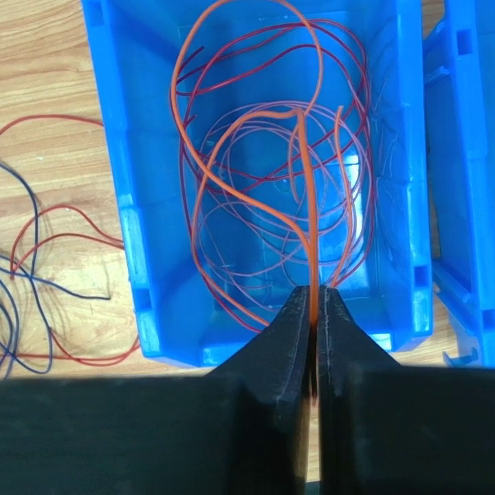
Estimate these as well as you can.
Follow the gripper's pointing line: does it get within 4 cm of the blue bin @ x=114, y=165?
no
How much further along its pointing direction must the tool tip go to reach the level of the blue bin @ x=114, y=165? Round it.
roughly 8 cm
